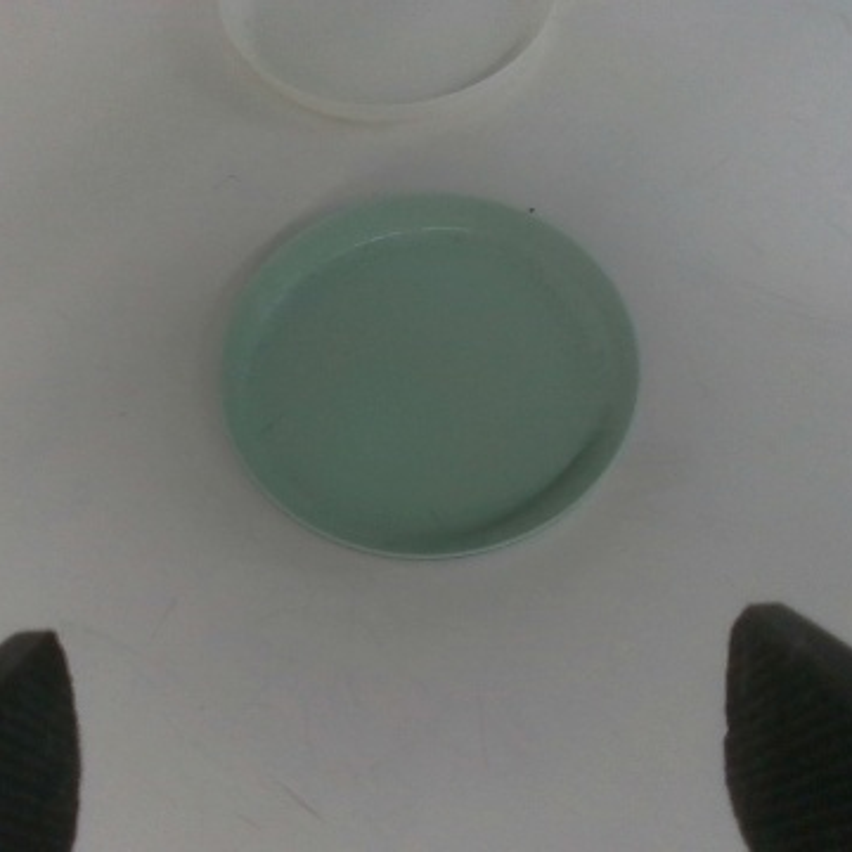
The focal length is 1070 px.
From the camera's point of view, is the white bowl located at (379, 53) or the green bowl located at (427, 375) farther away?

It's the white bowl.

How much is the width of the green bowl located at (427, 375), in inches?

My estimate is 7.5 in.

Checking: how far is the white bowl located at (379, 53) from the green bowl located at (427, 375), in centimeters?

That's roughly 22.9 cm.

